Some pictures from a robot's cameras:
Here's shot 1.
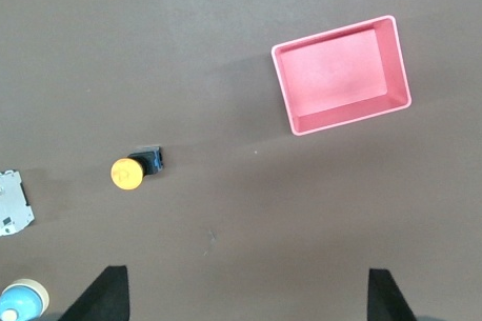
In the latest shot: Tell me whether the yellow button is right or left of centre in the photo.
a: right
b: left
b
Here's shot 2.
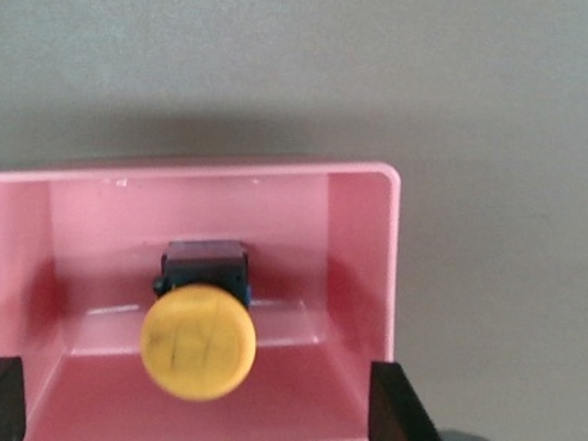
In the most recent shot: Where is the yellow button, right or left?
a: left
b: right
a
